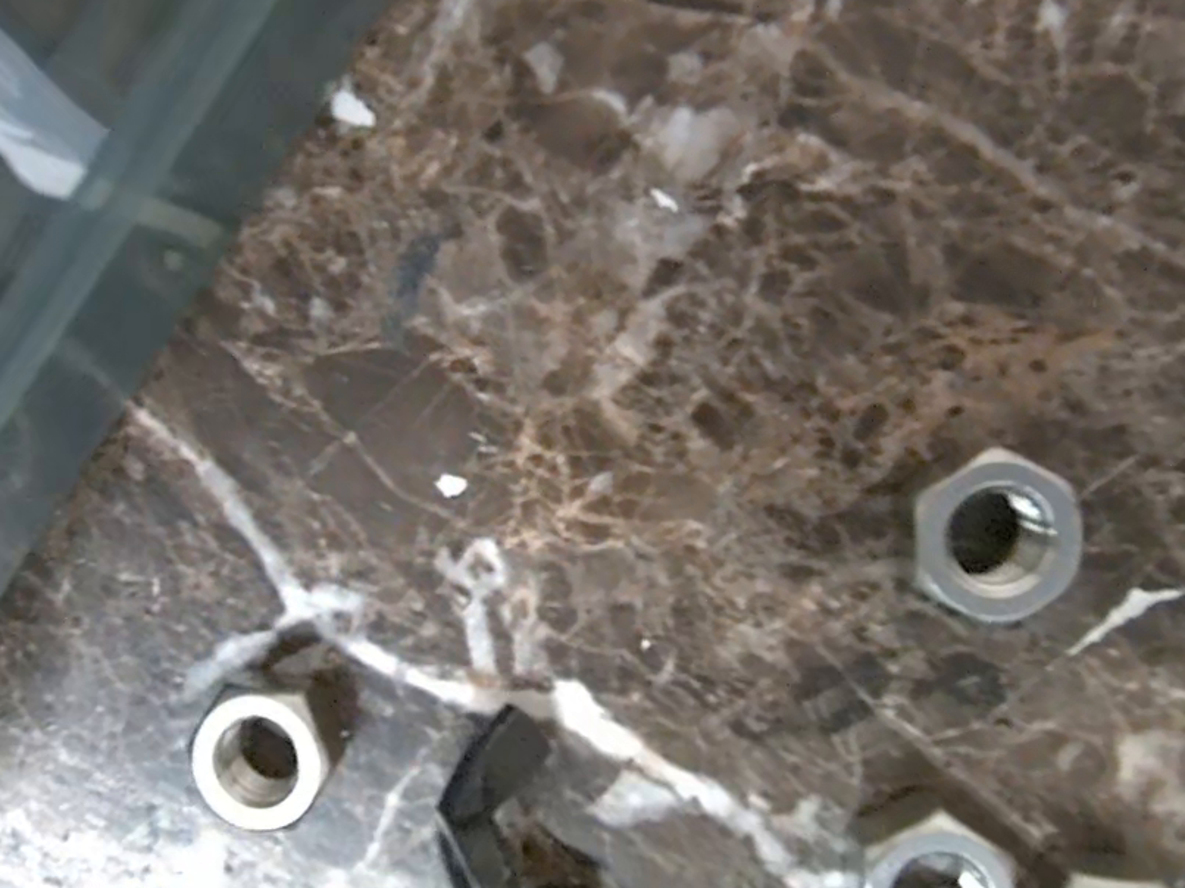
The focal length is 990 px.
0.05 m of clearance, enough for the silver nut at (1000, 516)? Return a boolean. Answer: True
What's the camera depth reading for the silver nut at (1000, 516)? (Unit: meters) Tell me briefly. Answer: The depth at the silver nut at (1000, 516) is 0.146 m.
